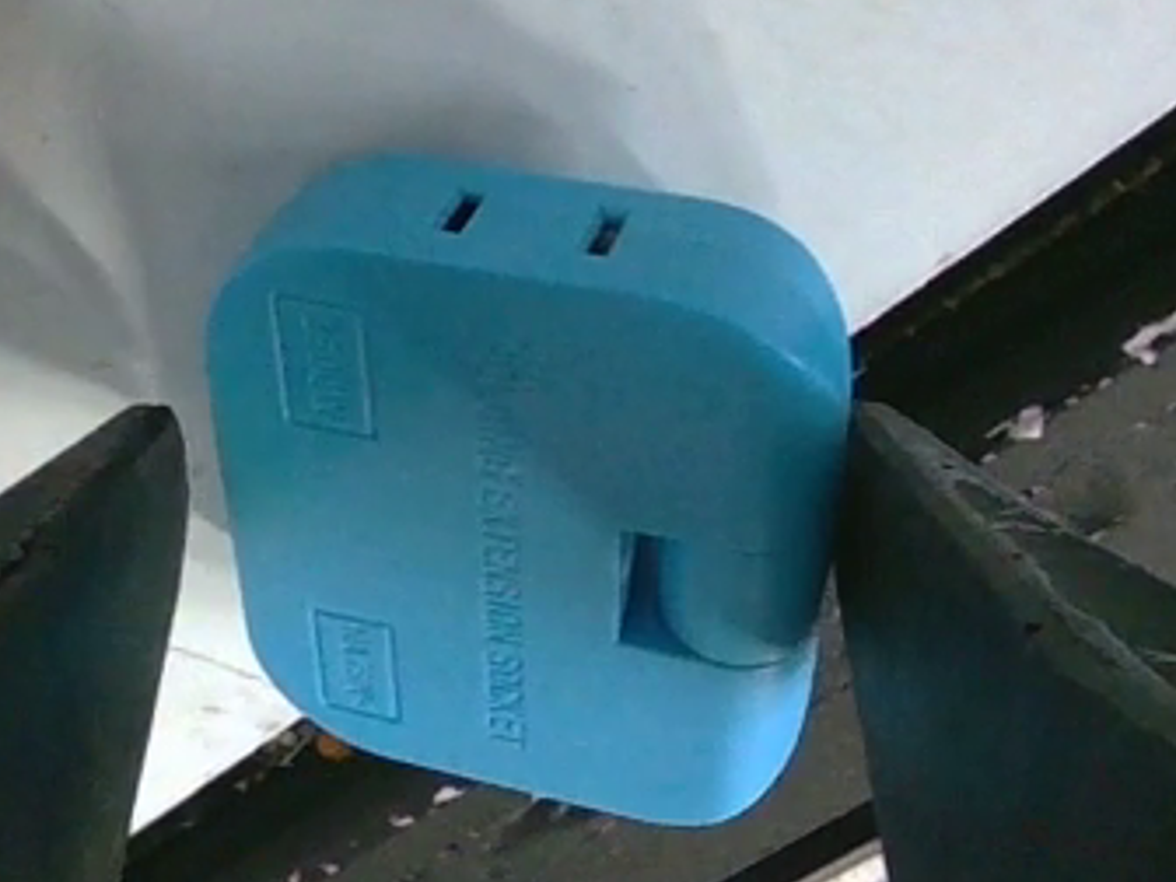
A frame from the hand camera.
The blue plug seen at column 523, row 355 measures 0.056m across.
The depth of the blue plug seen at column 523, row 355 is 0.125m.
